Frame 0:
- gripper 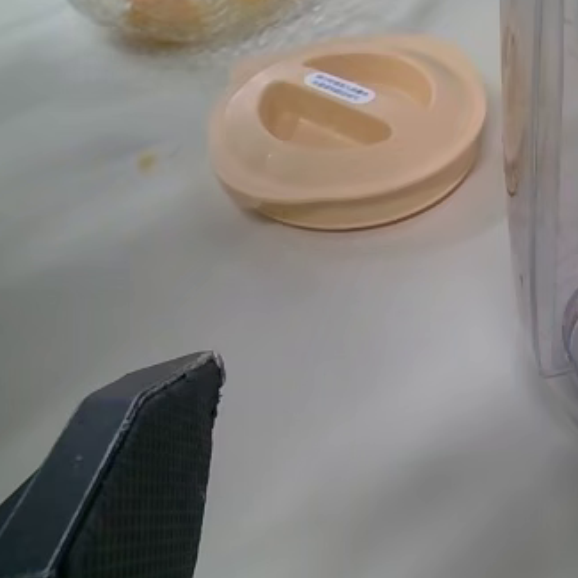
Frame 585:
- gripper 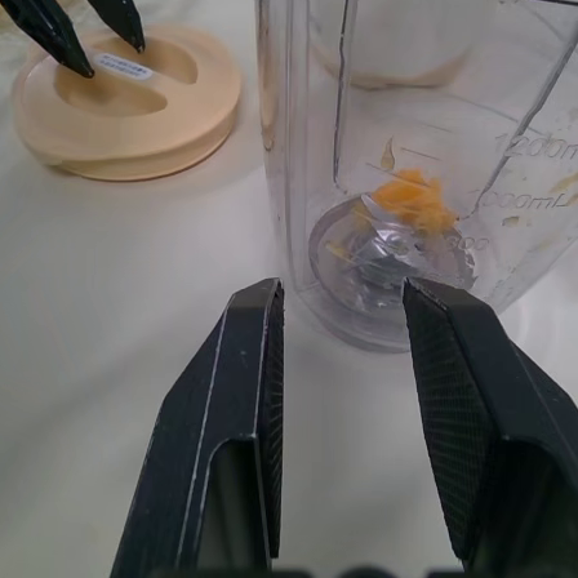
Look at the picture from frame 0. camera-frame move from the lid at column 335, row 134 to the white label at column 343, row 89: 0.005 m right, 0.018 m up and 0.007 m back
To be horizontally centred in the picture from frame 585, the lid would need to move right.
